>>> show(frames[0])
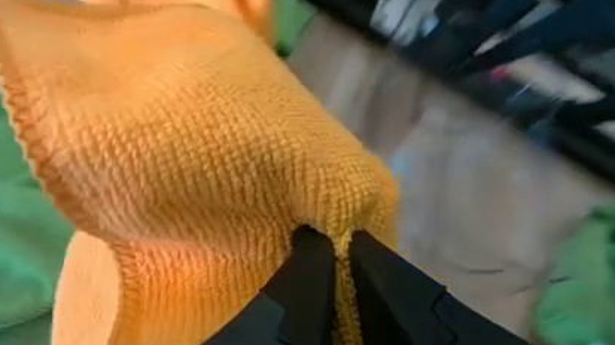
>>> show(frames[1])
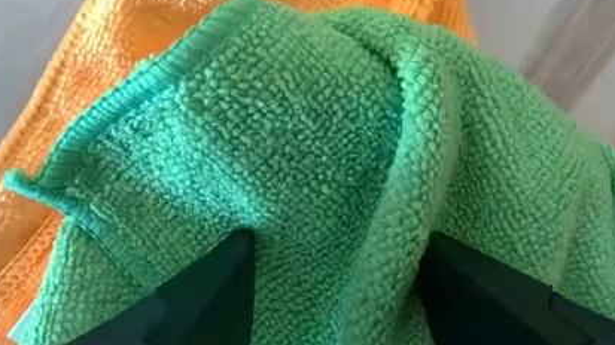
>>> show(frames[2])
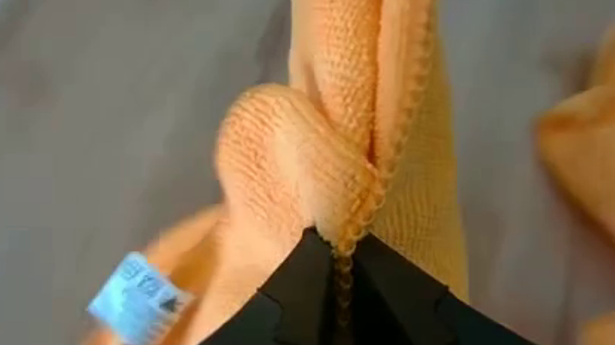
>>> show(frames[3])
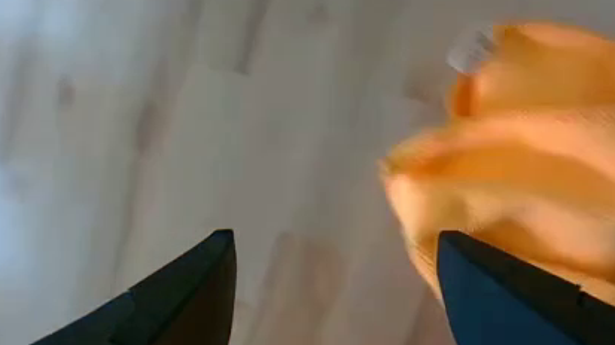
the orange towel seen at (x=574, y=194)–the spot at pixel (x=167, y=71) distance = 23.0 cm
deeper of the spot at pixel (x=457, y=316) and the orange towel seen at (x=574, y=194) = The orange towel seen at (x=574, y=194)
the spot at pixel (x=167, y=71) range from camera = 29.8 cm
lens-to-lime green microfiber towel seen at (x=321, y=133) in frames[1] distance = 9.5 cm
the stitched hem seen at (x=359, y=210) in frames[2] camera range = 9.9 cm
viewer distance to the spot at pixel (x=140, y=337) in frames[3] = 6.1 cm
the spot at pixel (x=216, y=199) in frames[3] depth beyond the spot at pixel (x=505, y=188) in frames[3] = 8.9 cm
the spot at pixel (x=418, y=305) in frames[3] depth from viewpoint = 26.1 cm
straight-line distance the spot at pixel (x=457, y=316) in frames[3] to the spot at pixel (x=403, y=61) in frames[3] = 18.4 cm
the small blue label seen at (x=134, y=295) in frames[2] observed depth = 13.7 cm
